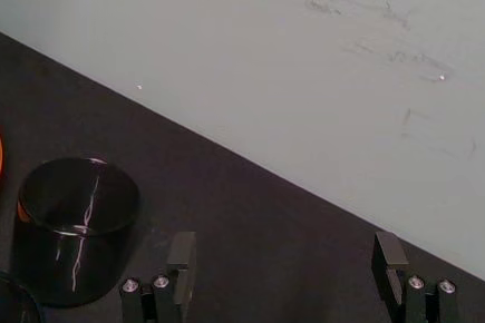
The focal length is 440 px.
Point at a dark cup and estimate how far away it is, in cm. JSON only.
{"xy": [78, 206], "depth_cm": 27.6}
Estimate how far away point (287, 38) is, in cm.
39.6
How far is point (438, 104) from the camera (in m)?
0.37
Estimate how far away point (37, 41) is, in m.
0.48
